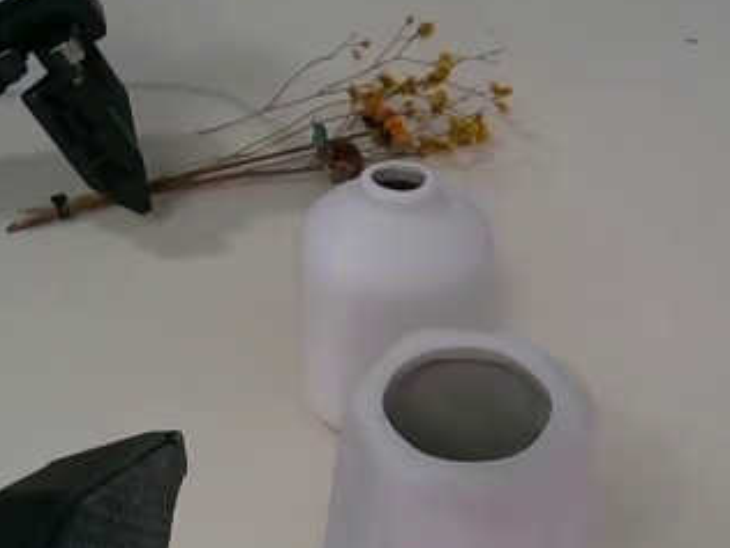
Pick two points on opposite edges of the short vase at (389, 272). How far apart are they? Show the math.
Actual span ≈ 7.7 cm
Endpoints: (302, 329), (482, 213)
Apparent span = √((482 - 302)² + (329 - 213)²) = 214 px
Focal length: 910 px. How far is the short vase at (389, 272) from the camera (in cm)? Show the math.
Depth = focal length · actual span / apparent span = 910 · 7.7 / 214 = 32.7 cm
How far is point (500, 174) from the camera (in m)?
0.500
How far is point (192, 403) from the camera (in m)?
0.357
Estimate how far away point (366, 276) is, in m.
0.303
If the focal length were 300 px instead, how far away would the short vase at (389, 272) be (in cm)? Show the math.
Depth = focal length · actual span / apparent span = 300 · 7.7 / 214 = 10.8 cm
